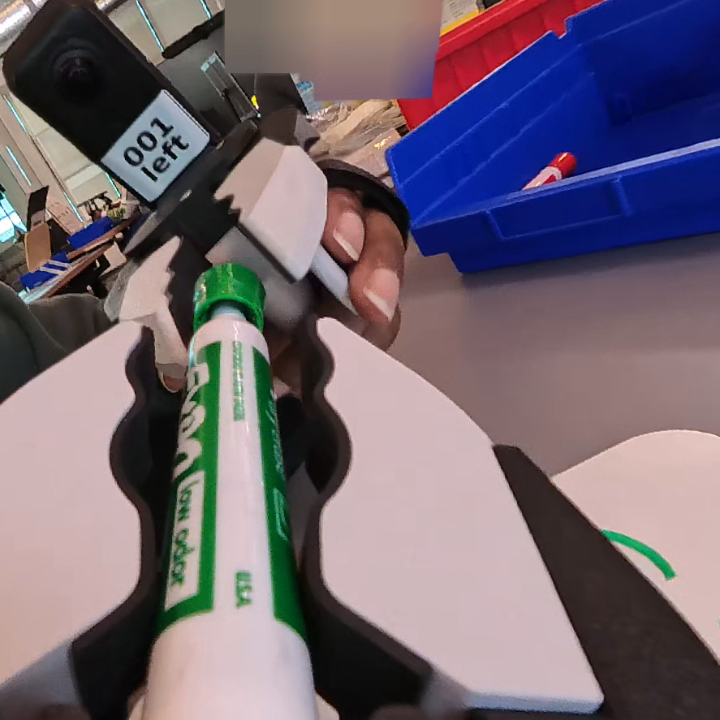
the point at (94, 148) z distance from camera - 251 millimeters
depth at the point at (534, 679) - 68 millimeters
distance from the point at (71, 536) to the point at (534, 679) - 52 millimeters
